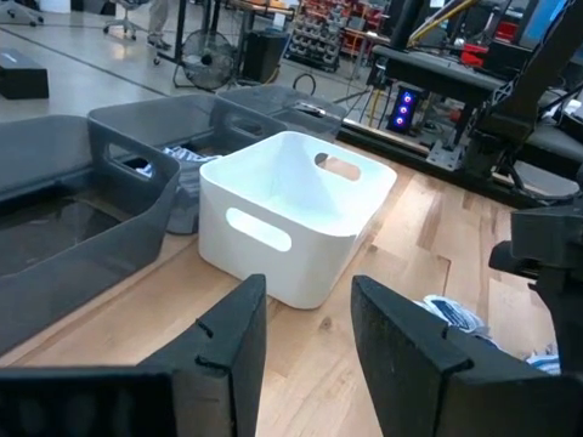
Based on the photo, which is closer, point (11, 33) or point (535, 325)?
point (535, 325)

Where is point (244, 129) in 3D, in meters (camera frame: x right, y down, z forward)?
(-0.063, -0.120, 0.528)

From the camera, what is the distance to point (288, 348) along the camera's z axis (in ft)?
0.938

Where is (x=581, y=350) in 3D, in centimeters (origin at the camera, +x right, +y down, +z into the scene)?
(18.9, 8.6, 26.2)

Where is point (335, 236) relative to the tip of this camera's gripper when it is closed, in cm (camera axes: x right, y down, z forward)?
(2.5, -0.7, 17.1)

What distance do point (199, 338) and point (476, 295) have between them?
402mm

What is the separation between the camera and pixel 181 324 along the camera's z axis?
27.8 centimetres

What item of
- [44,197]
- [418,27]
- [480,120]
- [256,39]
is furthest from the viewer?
[256,39]

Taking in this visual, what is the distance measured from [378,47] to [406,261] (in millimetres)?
844

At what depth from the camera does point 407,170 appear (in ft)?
2.243

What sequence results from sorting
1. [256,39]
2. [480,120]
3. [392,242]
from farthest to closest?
[256,39]
[480,120]
[392,242]

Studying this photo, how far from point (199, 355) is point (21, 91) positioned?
10.054 ft

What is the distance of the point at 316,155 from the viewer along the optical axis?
0.464 m

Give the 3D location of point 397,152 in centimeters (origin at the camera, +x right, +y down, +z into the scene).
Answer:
(19.1, -11.9, 71.9)

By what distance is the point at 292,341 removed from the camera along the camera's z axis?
29.3 cm

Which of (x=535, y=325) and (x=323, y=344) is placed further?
(x=535, y=325)

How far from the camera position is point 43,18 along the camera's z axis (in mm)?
4173

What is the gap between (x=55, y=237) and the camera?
0.323 m

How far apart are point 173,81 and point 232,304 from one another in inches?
141.91

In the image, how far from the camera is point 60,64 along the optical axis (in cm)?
310.1

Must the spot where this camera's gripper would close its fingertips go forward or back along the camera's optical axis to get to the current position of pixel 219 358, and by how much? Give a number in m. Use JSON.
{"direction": "back", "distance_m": 0.049}

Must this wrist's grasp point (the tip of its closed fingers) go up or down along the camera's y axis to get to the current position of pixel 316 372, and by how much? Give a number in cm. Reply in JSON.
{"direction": "down", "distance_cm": 8.8}

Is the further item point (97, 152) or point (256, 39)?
point (256, 39)

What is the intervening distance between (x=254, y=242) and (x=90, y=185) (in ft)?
0.602

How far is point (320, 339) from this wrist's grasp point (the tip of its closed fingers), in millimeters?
206

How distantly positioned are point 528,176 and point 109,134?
0.766 metres

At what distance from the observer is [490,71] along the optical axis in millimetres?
1040
